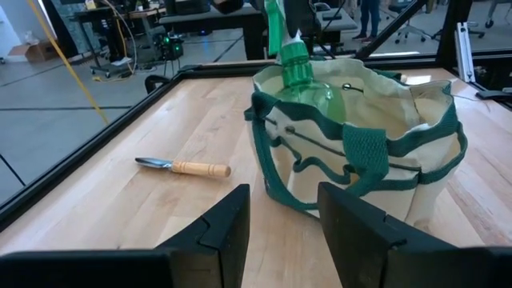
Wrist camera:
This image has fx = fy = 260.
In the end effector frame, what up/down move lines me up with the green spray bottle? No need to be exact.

Up by 2 centimeters.

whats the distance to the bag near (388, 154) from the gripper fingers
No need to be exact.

9 centimeters.

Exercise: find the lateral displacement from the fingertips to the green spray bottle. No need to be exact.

Right by 4 centimeters.

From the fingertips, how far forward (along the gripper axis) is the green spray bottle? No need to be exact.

17 centimeters.

